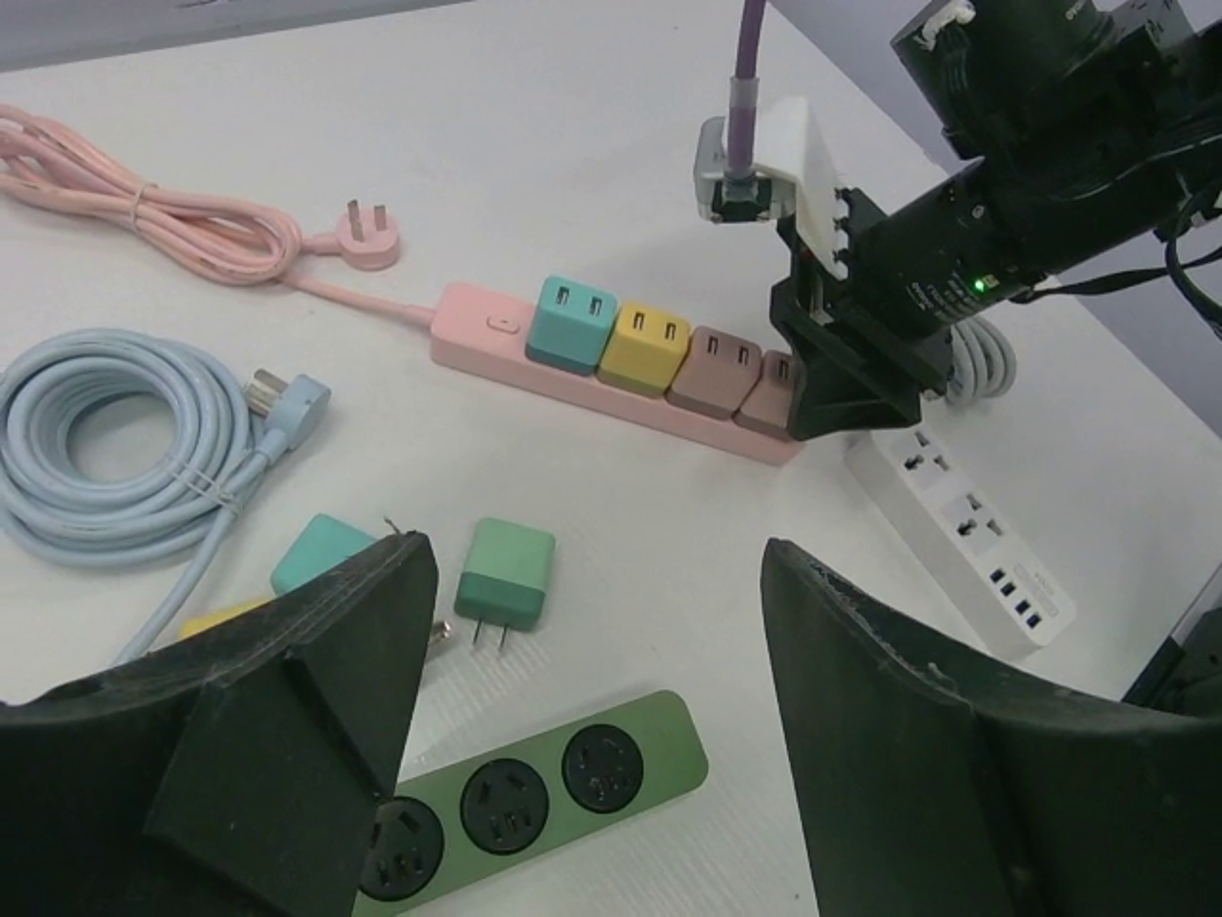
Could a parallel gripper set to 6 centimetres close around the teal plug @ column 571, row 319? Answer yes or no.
yes

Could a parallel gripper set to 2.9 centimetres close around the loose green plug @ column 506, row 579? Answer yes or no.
no

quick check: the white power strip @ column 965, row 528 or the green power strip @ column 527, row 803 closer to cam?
green power strip

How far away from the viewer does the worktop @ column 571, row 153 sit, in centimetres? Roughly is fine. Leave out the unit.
55

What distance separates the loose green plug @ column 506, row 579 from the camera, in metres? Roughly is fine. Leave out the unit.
0.36

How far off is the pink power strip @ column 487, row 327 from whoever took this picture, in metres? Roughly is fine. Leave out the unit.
0.42

